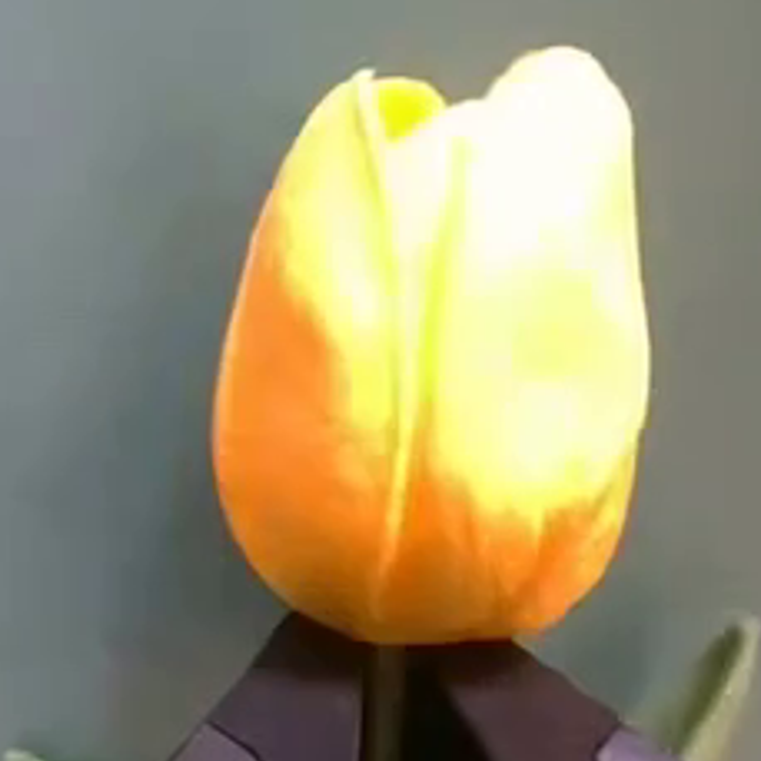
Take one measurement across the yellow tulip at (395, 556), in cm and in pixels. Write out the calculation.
True size ≈ 3.1 cm
Opposite edges: (244, 556), (613, 556)
Size in pixels = 613 - 244 = 369 px
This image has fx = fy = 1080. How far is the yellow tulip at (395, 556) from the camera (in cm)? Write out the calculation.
Distance = focal length * true size / size in pixels = 1080 * 3.1 / 369 = 9.1 cm
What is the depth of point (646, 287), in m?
0.107
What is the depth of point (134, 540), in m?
0.109
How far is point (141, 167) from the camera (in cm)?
9.9
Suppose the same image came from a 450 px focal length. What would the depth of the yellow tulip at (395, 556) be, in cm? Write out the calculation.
Distance = focal length * true size / size in pixels = 450 * 3.1 / 369 = 3.8 cm
